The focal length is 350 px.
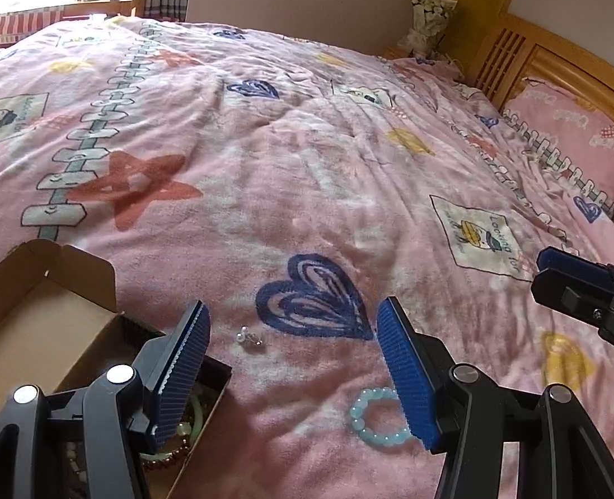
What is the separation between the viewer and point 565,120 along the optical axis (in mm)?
948

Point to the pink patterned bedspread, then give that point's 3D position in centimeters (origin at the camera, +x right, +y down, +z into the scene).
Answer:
(294, 154), at (-2.1, -15.7, 55.6)

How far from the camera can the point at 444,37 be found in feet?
5.52

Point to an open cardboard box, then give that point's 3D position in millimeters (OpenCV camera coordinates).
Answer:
[14, 344], at (-235, 83, 196)

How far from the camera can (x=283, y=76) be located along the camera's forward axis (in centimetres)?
81.7

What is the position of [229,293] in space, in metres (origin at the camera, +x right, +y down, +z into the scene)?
(-0.074, 0.043, 0.327)

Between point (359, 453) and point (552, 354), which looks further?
point (552, 354)

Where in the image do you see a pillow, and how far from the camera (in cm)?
(579, 137), 89.9 cm

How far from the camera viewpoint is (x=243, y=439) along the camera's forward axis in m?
0.24

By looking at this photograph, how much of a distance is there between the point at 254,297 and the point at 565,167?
47.30 inches

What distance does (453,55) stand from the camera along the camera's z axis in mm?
1639

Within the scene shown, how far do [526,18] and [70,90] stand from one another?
6.176 ft

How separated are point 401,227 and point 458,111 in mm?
865

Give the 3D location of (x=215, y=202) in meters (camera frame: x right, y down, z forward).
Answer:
(-0.110, -0.056, 0.405)

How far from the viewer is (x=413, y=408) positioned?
85 millimetres

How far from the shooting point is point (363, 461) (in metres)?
0.25

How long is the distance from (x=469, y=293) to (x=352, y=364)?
0.677ft

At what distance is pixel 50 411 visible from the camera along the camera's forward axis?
6.3 cm

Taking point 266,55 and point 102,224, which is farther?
point 266,55

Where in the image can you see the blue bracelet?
(378,417)

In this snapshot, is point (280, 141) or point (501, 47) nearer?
point (280, 141)
